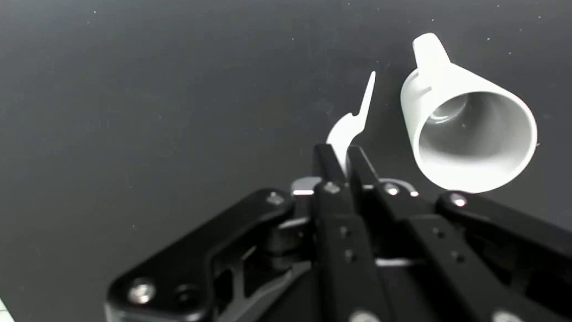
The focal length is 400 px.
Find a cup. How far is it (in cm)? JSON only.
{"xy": [463, 157], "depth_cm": 34.7}
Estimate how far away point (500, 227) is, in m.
0.107
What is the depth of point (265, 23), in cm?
42.3
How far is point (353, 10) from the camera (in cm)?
40.5
